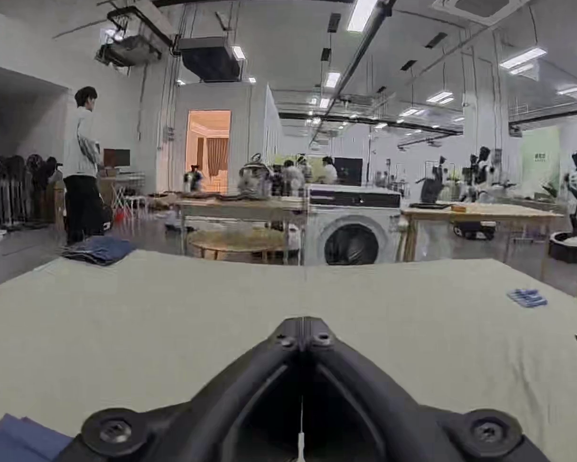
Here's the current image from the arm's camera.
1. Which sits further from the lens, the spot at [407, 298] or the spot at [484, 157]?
the spot at [484, 157]
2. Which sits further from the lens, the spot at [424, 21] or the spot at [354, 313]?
the spot at [424, 21]
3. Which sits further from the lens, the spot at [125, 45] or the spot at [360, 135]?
the spot at [360, 135]
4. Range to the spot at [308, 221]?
1.63 metres
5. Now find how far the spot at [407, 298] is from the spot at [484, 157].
4.32 metres
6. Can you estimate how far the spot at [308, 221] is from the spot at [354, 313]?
0.93 metres
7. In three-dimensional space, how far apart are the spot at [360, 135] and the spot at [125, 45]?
7.06 metres
